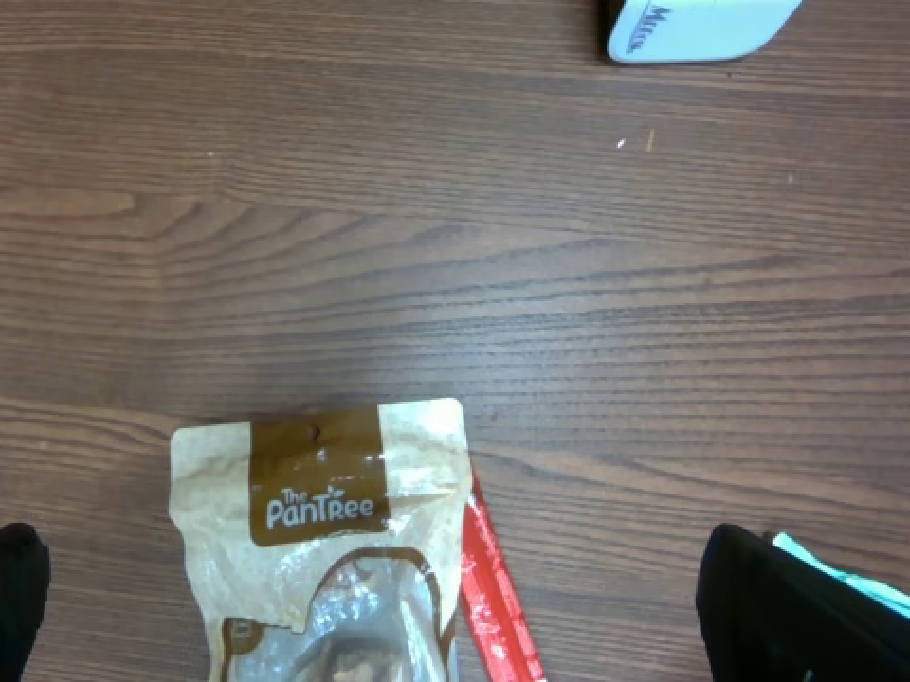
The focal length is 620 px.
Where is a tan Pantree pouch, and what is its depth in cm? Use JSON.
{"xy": [317, 501], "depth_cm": 30.6}
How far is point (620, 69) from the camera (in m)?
0.352
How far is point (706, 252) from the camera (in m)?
0.340
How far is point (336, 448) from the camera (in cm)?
31.5
